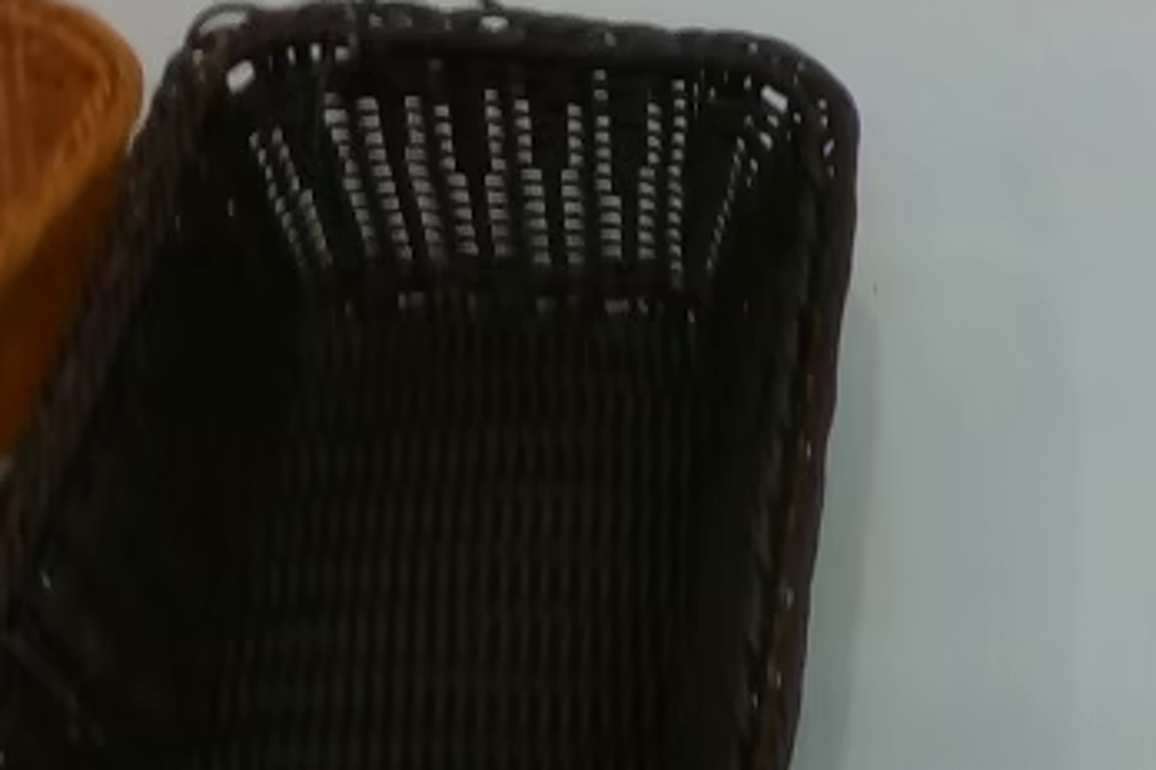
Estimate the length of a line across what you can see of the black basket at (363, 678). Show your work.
Actual span ~ 20.5 cm
Edge pixels: (16, 462), (813, 563)
Span in the image = sqrt((813 - 16)**2 + (563 - 462)**2) = 803 px
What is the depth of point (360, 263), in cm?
66.0
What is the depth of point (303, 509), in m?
0.61
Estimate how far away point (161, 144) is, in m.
0.58
